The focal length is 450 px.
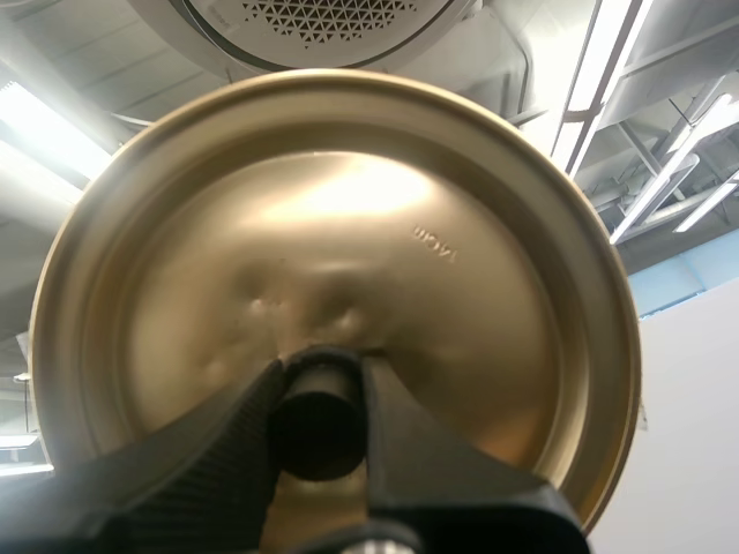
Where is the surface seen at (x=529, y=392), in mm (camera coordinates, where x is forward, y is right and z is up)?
(135, 46, -36)

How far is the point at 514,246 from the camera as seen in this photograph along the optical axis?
13.2 centimetres

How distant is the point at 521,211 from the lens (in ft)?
0.42

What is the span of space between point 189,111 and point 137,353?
75 millimetres

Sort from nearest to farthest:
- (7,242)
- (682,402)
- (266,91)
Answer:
1. (266,91)
2. (682,402)
3. (7,242)

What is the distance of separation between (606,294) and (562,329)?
16mm

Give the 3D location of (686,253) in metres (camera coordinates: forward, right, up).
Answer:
(5.243, 3.641, 0.263)

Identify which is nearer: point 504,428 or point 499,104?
point 504,428

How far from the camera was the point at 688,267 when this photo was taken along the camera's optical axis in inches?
204.50

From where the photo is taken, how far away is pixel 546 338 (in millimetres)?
135

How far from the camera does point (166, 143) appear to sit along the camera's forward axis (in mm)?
126

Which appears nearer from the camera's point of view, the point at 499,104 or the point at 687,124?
the point at 499,104

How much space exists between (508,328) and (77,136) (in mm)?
1715

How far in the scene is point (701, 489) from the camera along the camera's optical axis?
40.2 centimetres

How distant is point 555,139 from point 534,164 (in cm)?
238.6

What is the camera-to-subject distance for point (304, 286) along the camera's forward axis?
13.5cm

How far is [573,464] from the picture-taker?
0.438ft

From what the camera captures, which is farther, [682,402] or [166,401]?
[682,402]

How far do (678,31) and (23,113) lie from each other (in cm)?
255.1

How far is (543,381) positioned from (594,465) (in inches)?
1.11

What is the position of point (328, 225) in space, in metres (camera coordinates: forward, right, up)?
(0.133, -0.015, 0.015)

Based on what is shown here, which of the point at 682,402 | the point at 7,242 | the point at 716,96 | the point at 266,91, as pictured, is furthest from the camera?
the point at 716,96

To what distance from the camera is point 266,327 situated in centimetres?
13.7
